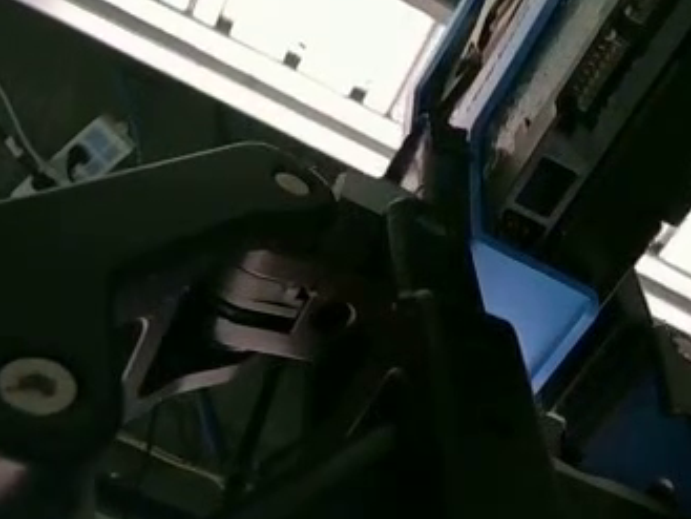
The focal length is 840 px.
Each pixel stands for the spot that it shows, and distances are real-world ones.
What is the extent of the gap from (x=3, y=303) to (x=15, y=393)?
0.42 inches

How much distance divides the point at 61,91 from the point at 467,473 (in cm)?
143.0

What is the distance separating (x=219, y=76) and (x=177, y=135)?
0.951 metres

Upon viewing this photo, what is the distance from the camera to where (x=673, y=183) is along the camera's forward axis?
10.6 centimetres

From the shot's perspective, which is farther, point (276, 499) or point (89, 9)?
point (89, 9)

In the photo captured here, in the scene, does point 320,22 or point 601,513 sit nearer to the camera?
point 601,513

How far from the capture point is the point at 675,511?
0.292 feet

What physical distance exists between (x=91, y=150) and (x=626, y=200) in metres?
1.403

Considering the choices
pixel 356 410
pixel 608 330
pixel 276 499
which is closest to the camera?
pixel 276 499

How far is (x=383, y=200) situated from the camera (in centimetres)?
12.3

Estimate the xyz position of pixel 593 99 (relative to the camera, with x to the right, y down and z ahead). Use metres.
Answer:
(0.033, -0.021, 0.107)

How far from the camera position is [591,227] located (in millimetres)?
112

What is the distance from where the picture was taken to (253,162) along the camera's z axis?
0.363 ft

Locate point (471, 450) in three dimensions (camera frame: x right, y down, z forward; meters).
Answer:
(0.012, 0.017, 0.075)

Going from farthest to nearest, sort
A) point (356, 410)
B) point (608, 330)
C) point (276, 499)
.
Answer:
1. point (608, 330)
2. point (356, 410)
3. point (276, 499)

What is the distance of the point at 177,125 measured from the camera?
1.390 meters

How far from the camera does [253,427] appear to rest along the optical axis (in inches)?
57.61

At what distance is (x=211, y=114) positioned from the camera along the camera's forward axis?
1.374 metres

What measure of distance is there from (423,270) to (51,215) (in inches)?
1.67

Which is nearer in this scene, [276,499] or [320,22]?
[276,499]

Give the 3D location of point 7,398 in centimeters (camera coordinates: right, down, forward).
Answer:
(-2.6, 1.1, 6.8)

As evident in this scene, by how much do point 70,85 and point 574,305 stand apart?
1383 mm

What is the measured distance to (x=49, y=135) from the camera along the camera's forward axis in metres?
1.436
